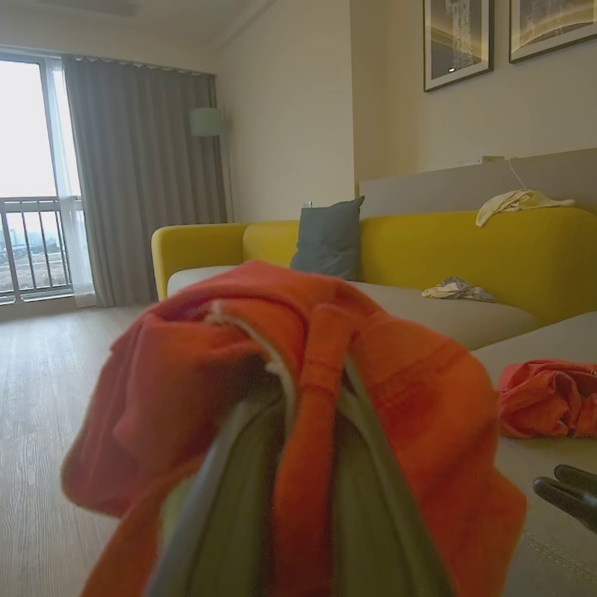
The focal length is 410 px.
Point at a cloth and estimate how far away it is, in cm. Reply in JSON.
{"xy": [563, 399], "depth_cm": 51.7}
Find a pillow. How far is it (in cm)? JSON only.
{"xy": [327, 247], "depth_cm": 196.3}
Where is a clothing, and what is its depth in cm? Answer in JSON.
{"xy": [518, 200], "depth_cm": 145.7}
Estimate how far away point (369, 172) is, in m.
2.40
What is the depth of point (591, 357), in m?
0.80
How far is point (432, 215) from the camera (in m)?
1.67
